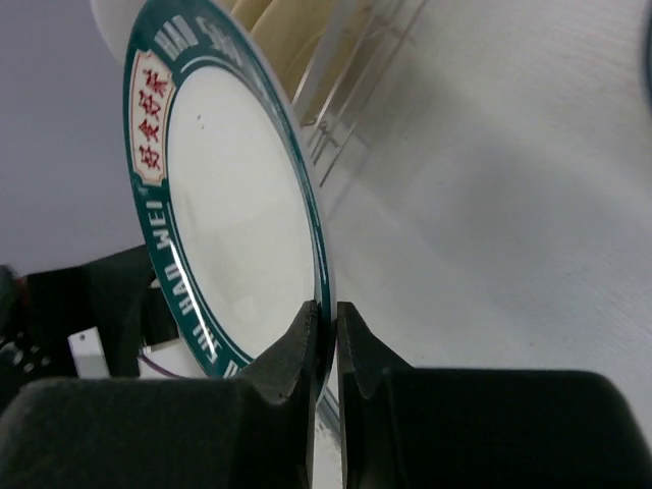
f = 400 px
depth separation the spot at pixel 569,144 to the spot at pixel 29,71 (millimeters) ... 262
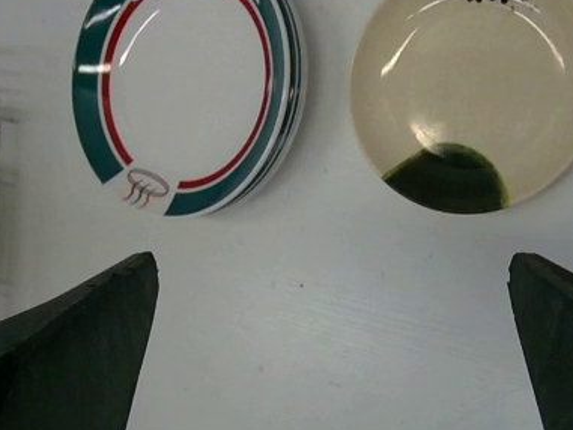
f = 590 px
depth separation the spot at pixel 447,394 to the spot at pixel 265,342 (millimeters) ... 73
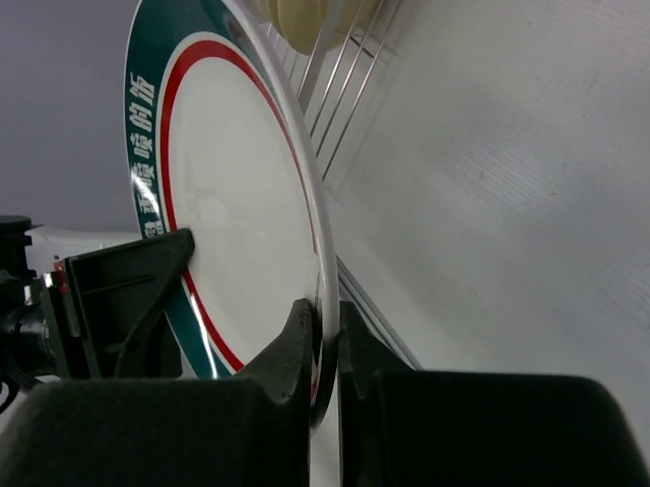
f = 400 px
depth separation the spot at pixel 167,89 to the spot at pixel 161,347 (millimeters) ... 61
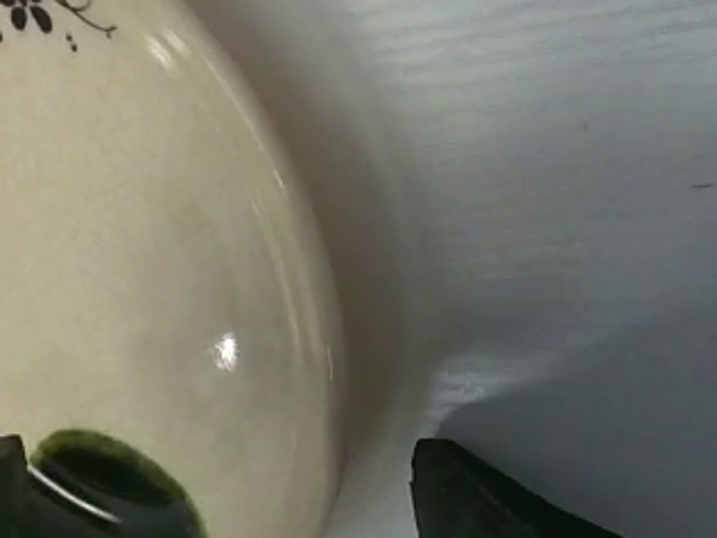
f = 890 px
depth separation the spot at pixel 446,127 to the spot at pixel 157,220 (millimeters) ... 28
